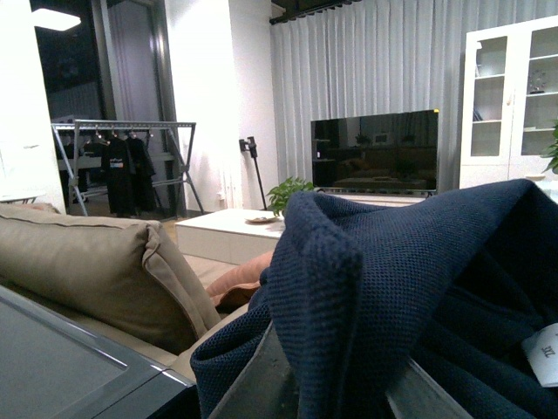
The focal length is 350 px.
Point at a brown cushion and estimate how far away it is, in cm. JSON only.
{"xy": [117, 270], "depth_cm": 57.7}
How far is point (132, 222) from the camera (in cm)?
62.0
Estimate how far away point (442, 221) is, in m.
0.093
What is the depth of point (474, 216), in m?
0.100
